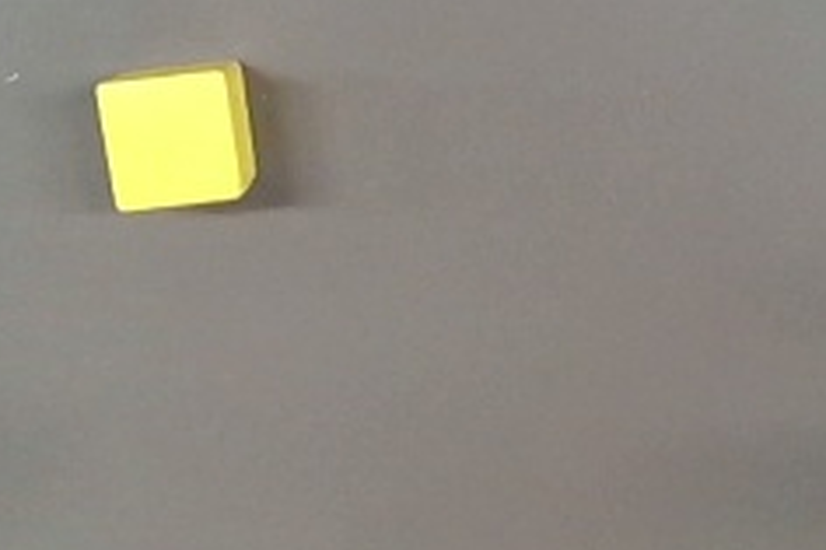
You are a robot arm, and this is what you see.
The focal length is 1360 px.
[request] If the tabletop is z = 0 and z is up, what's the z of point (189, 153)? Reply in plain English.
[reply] Its height is 4.3 cm.
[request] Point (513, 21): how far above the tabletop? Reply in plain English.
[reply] It's 0.0 cm up.
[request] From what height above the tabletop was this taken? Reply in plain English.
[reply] It's 55.7 cm up.
